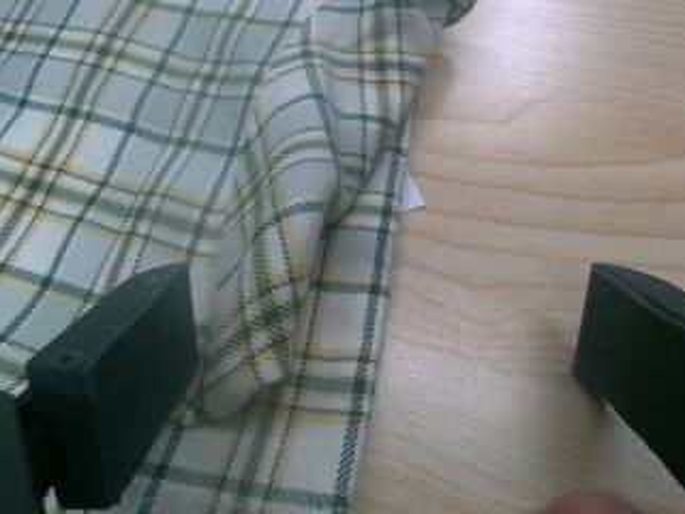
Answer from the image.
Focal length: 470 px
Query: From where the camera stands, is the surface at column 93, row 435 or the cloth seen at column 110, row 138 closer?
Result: The surface at column 93, row 435
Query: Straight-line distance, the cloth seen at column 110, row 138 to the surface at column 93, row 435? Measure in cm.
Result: 8.8 centimetres
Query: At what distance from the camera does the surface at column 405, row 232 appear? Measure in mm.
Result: 116 millimetres
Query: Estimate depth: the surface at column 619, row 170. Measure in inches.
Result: 4.9 inches
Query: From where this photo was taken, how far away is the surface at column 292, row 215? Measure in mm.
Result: 90 millimetres
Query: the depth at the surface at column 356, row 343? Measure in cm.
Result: 9.9 centimetres
